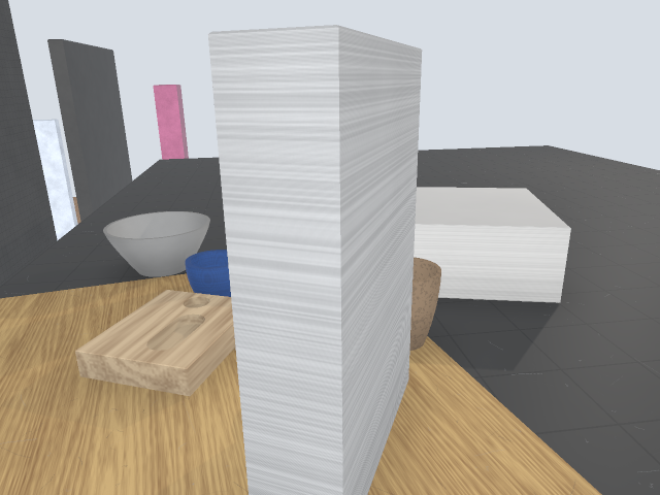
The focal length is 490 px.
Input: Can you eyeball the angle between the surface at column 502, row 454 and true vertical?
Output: 90°
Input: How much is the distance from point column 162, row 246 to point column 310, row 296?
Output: 359 mm
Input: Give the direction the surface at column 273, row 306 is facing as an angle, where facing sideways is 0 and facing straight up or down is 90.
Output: 0°
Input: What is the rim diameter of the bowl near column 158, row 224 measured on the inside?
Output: 104 mm
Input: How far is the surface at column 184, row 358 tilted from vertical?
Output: 90°
